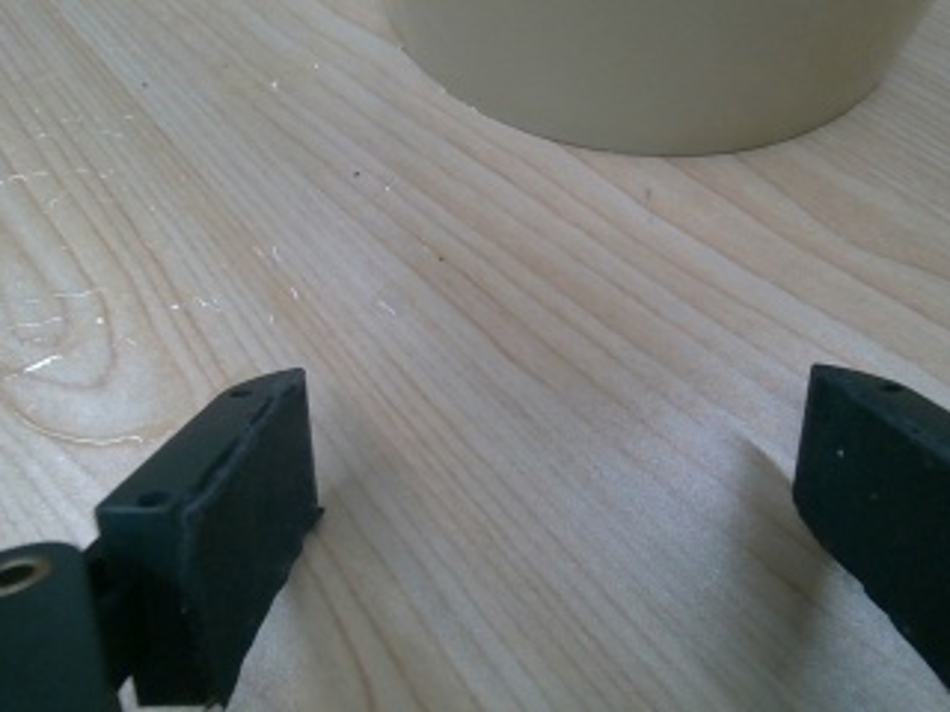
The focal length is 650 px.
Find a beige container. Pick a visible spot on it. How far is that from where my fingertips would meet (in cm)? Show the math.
Where the fingertips would meet: at (551, 393), depth ≈ 11.2 cm
Beige container: at (666, 78), depth ≈ 12.2 cm
Ahead = object depth - fingertip depth = 12.2 - 11.2 = 1.0 cm
Right of the fingertips ≈ 2.3 cm
Down from the fingertips ≈ -5.9 cm
Total distance = √(ahead² + right² + down²) = √(1.0² + 2.3² + (-5.9)²) = 6.4 cm
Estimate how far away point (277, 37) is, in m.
0.161
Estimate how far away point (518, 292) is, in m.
0.122
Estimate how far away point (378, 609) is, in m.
0.095
